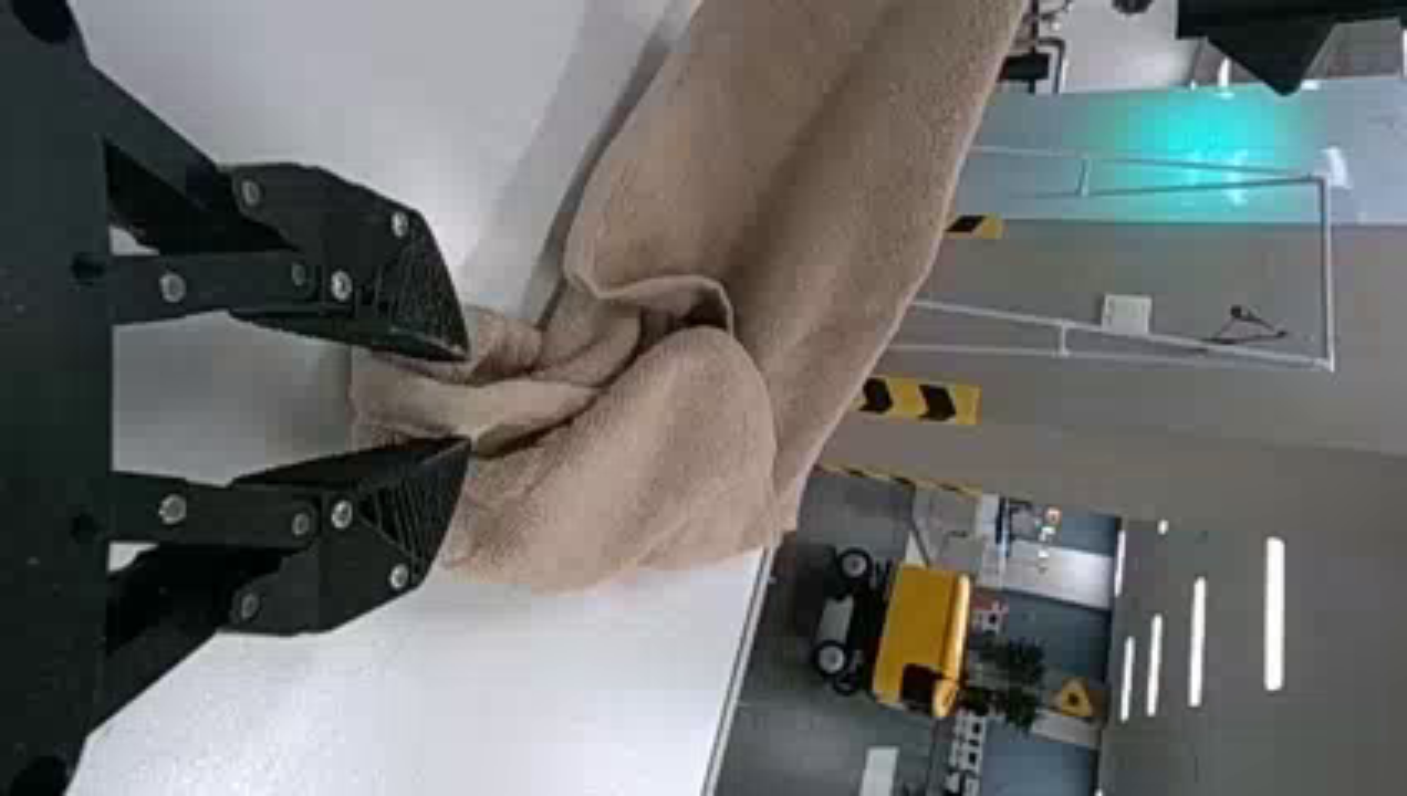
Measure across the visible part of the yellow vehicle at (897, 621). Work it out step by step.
Physical size ≈ 71.7 cm
Opposite edges: (879, 696), (912, 564)
Size in pixels = √((912 − 879)² + (696 − 564)²) = 136 px
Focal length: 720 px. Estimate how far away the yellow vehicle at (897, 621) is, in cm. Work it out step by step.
Distance = focal length × physical size / size in pixels = 720 × 71.7 / 136 = 379.6 cm
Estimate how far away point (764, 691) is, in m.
3.31
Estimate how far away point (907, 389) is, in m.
2.20
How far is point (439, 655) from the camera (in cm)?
26.4
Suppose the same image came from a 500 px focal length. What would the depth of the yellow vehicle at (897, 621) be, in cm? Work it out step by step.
Distance = focal length × physical size / size in pixels = 500 × 71.7 / 136 = 263.6 cm
